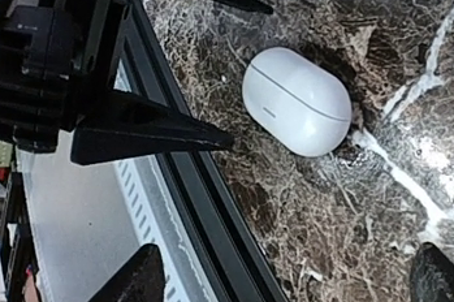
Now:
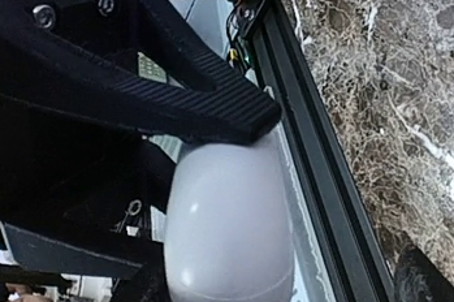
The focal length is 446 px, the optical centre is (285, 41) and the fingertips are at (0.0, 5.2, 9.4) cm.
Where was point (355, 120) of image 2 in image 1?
[197, 71]
